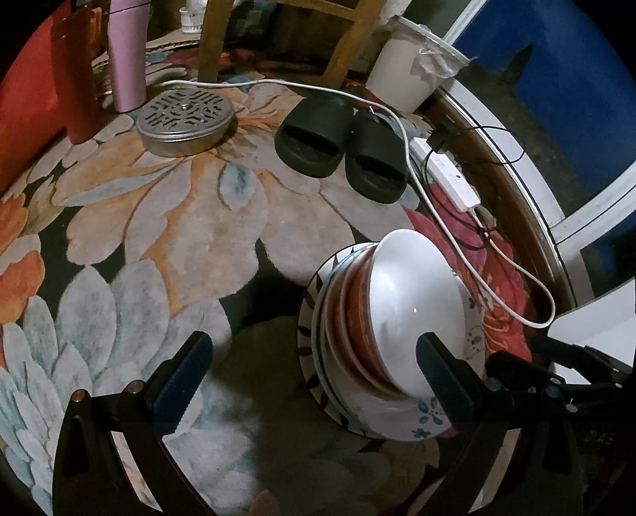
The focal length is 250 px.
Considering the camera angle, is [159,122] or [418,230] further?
[418,230]

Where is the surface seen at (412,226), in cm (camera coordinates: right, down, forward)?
(13.7, -5.6, 33.5)

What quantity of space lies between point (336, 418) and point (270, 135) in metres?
0.352

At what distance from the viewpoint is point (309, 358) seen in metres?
0.179

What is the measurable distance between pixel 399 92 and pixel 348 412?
2.177 feet

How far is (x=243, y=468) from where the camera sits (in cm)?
14.8

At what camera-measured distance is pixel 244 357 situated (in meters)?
0.193

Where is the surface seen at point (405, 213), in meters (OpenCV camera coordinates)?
(0.130, -0.077, 0.342)

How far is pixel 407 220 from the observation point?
0.337 metres

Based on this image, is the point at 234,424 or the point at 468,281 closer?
the point at 234,424

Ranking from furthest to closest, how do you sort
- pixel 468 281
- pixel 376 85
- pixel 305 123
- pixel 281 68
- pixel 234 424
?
1. pixel 376 85
2. pixel 281 68
3. pixel 468 281
4. pixel 305 123
5. pixel 234 424

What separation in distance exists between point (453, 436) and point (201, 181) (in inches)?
17.21

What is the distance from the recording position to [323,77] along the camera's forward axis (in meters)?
0.428

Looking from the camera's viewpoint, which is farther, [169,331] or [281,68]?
[281,68]

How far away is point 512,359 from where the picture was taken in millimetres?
96

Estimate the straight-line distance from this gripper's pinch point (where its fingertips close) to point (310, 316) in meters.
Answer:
0.062

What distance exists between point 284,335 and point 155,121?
297 millimetres

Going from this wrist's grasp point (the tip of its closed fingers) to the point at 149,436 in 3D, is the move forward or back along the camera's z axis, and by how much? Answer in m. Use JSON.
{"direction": "back", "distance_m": 0.085}

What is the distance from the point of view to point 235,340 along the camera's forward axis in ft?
0.644

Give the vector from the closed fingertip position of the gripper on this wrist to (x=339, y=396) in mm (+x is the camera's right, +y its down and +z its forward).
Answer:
(16, 58, 24)

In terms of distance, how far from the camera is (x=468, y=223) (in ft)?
1.317

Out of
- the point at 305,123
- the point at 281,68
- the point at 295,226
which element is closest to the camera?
the point at 295,226

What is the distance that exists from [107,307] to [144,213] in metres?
0.105

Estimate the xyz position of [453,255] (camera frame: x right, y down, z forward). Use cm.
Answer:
(21.5, -1.5, 34.5)

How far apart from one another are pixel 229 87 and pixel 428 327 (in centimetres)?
48.1

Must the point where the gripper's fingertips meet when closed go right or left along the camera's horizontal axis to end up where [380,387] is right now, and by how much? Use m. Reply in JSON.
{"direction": "right", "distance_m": 0.036}

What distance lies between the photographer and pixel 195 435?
0.486ft
